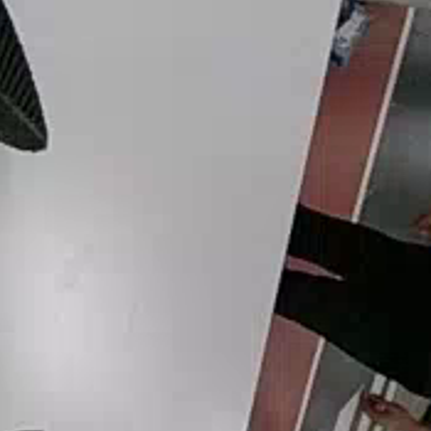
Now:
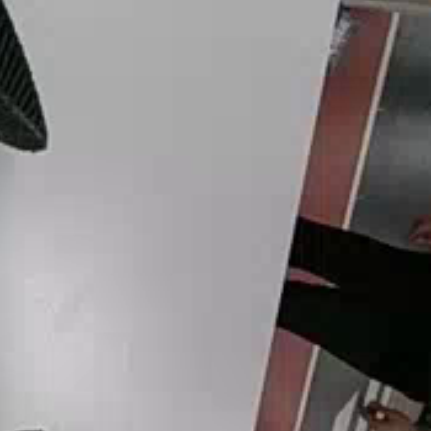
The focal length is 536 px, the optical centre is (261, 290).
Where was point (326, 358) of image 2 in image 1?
[331, 350]
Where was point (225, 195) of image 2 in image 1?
[225, 173]
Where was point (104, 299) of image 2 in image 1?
[106, 264]
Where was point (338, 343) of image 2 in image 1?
[339, 334]
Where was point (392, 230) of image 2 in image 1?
[401, 227]
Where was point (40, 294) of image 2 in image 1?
[46, 253]
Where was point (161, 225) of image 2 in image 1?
[162, 197]
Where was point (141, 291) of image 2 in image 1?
[142, 260]
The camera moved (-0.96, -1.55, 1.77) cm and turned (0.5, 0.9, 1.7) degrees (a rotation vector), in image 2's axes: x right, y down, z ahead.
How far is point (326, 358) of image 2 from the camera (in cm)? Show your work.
In image 1: (331, 350)
Lens distortion: small
Corrected for the turn = (331, 350) rotated by (-0.5, -0.9, -1.7) degrees = (324, 353)
Shift in y = 353 - 358 = -5 px, too small to triangulate
Depth: about 369.6 cm
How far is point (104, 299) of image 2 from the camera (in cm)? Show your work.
In image 1: (106, 264)
Lens distortion: small
Corrected for the turn = (106, 264) rotated by (-0.5, -0.9, -1.7) degrees = (96, 273)
Shift in y = 273 - 299 = -26 px
Pixels from centre = 273 - 290 = -17 px
Depth = (focal length * move down - pixels from centre * move ahead) / shift = (536 * (-1.55) - (-17) * 1.77) / (-26) = (-830.8 - (-30.09)) / (-26) = -800.71 / (-26) = 30.8 cm
